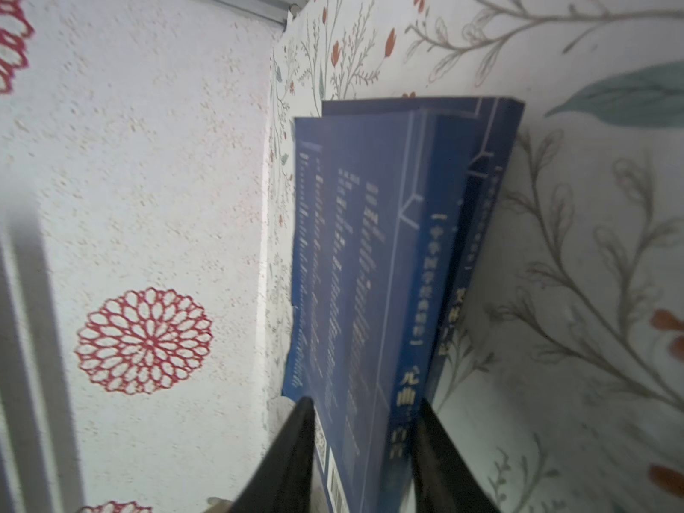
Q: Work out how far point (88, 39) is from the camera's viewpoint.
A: 34.8 cm from the camera.
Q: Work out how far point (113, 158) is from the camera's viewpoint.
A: 38.8 cm from the camera.
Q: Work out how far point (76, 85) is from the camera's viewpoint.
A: 35.5 cm from the camera.
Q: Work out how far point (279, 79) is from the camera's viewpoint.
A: 35.1 cm from the camera.
